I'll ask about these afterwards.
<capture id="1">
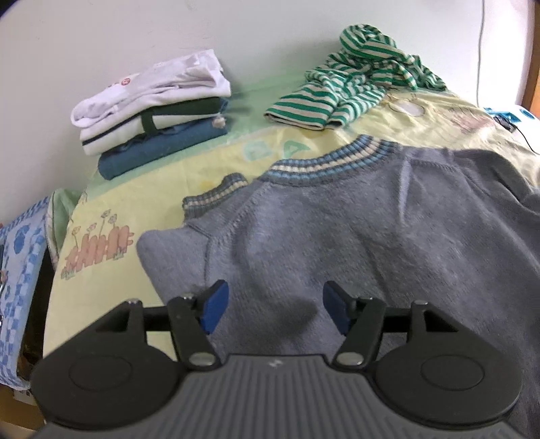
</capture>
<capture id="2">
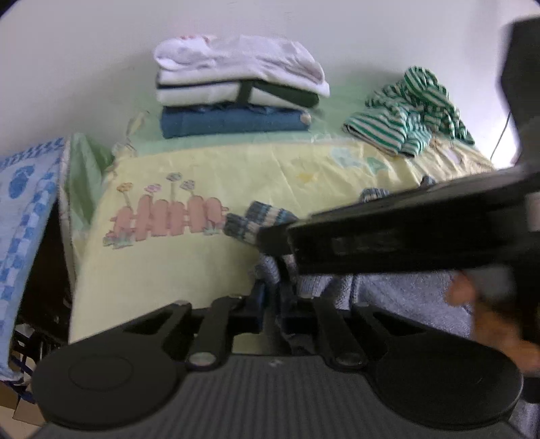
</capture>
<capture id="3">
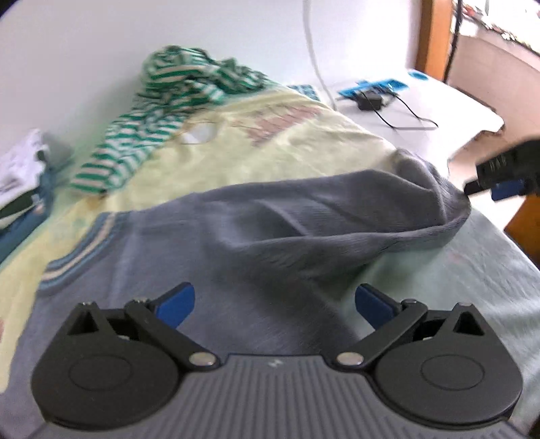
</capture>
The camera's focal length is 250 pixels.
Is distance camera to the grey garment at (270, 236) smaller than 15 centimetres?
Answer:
no
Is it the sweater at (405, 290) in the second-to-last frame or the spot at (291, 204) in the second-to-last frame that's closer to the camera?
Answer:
sweater at (405, 290) in the second-to-last frame
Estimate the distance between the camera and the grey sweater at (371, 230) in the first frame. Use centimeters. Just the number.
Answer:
20.5
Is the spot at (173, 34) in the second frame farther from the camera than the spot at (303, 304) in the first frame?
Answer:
yes
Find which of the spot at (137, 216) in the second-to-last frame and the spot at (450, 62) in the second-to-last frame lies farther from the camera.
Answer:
spot at (450, 62) in the second-to-last frame
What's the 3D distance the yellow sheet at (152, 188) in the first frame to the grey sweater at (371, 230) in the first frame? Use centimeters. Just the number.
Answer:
27.3
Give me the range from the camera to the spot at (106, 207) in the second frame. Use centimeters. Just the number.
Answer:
23.3
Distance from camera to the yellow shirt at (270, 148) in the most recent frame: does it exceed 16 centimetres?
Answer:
yes
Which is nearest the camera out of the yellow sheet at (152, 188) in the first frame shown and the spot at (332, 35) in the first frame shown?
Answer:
yellow sheet at (152, 188) in the first frame shown
